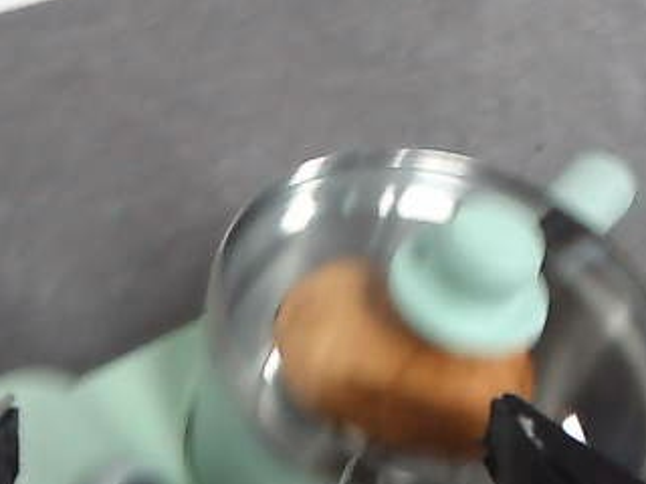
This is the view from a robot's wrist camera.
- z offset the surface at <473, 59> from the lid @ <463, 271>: 39.9 centimeters
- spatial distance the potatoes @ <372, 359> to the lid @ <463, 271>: 4.4 centimeters
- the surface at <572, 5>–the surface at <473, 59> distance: 13.6 centimeters
